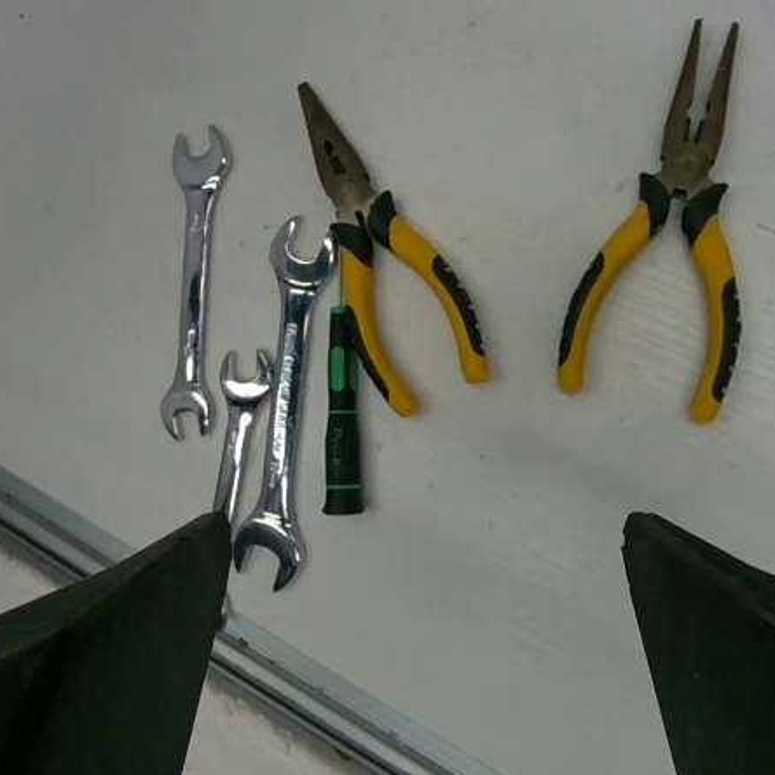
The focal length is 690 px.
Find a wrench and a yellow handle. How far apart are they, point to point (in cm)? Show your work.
Wrench: at (201, 175), depth ≈ 34.4 cm
Yellow handle: at (627, 243), depth ≈ 28.1 cm
Difference across the image ≈ 20.3 cm
Depth difference = 34.4 - 28.1 = 6.3 cm
Straight-line distance = √(difference across the image² + depth difference²) = √(20.3² + 6.3²) = 21.3 cm
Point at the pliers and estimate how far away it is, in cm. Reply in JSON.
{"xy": [690, 156], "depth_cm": 27.6}
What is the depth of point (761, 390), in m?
0.28
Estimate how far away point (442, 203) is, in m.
0.31
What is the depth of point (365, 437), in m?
0.33
